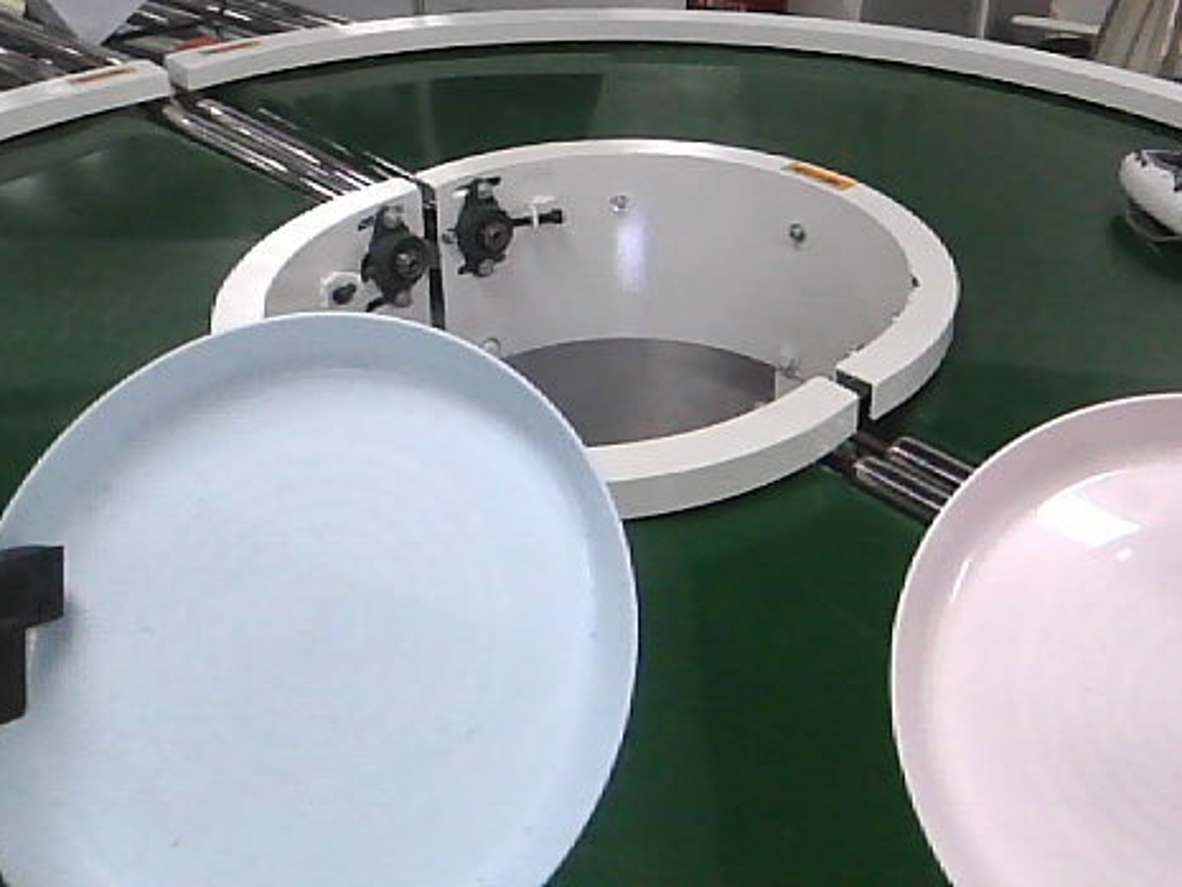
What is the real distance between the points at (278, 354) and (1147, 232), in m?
1.056
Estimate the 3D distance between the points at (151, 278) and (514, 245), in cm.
36.9
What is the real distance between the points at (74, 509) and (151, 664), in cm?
5.2
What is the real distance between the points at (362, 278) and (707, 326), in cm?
40.4
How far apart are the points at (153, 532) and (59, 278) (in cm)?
89.2
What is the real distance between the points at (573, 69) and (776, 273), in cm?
60.4
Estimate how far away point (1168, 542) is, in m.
0.391
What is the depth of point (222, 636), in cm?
36.1
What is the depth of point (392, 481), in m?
0.379
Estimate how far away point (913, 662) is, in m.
0.380
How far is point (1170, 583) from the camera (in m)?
0.383
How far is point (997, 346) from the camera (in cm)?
104.6
